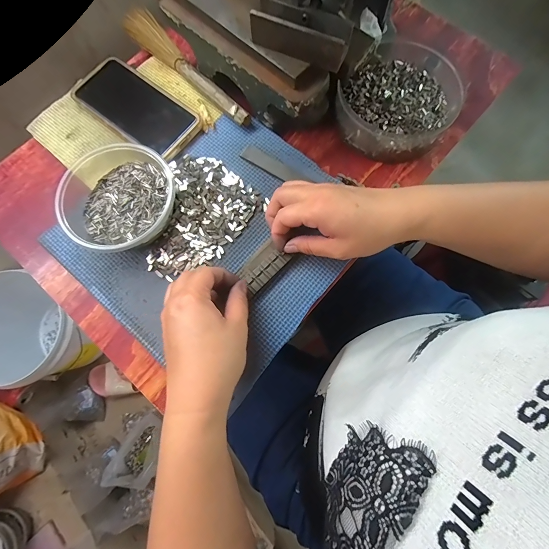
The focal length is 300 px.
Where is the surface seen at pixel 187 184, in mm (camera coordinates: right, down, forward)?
(-96, -99, 331)

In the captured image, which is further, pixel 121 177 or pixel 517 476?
pixel 121 177

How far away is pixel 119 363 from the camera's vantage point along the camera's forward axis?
0.311m

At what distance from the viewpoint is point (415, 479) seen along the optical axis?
0.540ft

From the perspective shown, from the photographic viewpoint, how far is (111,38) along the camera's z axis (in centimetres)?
49.2

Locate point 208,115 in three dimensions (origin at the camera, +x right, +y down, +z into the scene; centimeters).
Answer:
(-8.0, -19.3, 36.5)

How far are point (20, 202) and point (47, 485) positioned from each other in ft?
2.456

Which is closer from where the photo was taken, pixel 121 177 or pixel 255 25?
pixel 255 25

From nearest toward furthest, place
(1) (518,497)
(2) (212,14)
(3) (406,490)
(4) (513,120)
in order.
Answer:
(1) (518,497)
(3) (406,490)
(2) (212,14)
(4) (513,120)

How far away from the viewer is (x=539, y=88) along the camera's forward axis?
1.303 m

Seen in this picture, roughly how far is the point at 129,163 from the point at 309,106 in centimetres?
19.8

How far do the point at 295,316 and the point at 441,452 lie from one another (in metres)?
0.167

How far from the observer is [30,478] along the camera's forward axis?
2.343 feet

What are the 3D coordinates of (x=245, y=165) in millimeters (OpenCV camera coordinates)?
(-34, -127, 352)

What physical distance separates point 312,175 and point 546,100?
162.0 centimetres

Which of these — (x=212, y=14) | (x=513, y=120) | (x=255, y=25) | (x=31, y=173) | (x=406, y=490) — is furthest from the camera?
(x=513, y=120)

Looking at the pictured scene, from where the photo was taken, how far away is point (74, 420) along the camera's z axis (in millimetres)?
861

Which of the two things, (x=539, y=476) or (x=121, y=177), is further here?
(x=121, y=177)

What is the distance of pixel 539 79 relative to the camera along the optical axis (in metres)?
1.300

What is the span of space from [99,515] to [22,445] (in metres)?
0.253

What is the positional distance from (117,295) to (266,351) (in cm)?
16.8

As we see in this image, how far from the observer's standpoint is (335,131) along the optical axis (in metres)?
0.375

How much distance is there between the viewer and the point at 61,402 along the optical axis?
84.1cm
